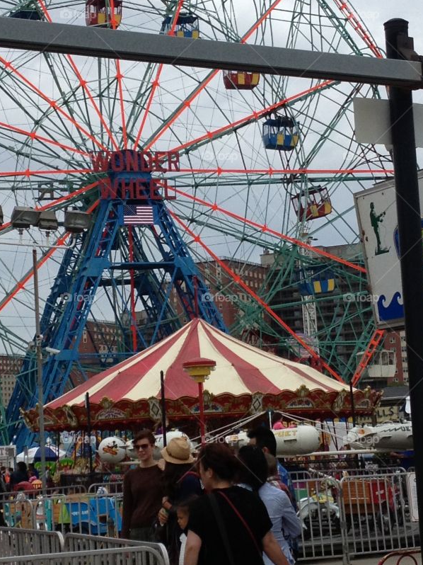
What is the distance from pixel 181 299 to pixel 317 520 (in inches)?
703

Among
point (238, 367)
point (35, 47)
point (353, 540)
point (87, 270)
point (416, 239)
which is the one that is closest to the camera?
point (35, 47)

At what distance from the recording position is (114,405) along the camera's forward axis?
787 inches

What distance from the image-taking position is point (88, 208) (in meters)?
32.4

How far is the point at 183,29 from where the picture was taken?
3073cm

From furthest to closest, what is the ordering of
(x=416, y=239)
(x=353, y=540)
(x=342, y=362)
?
1. (x=342, y=362)
2. (x=353, y=540)
3. (x=416, y=239)

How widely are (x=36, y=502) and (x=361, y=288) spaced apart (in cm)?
2491

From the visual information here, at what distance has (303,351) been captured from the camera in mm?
36949

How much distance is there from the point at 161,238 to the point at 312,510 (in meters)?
18.0

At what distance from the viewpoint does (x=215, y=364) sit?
59.4ft

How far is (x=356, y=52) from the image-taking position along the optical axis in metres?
31.3

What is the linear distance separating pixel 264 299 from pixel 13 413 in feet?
26.1

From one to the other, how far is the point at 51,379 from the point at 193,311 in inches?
176

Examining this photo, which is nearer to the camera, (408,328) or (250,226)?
(408,328)

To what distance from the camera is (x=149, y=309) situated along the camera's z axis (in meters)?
34.3

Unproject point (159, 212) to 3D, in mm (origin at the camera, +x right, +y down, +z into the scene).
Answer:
(-1477, -2000, 32831)

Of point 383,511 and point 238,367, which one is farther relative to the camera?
point 238,367

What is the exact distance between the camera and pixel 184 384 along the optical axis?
67.7 ft

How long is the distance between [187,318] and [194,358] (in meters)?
13.1

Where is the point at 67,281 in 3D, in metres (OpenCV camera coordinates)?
(-4.11, -0.03, 33.02)

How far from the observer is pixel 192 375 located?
16.7 metres

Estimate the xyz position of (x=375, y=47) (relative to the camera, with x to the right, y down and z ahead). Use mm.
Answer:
(4735, -6750, 33192)

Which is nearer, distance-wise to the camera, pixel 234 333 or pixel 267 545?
pixel 267 545
